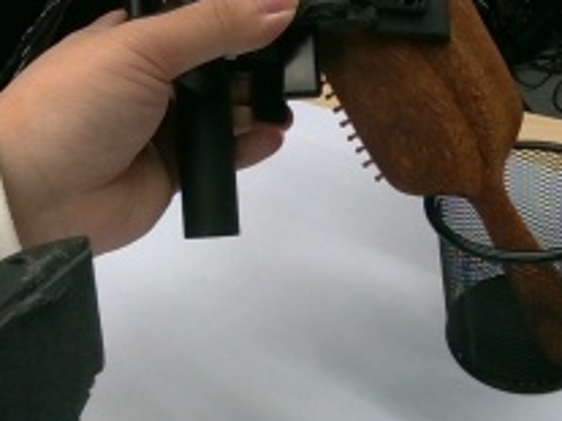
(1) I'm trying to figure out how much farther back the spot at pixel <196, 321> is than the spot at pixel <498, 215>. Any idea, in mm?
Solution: 119
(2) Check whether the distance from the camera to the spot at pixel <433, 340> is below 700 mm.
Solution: Yes
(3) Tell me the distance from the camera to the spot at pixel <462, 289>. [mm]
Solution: 272
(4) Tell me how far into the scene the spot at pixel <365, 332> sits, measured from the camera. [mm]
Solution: 348
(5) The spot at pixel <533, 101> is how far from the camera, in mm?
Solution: 1694
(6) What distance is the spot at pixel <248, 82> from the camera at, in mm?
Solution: 257
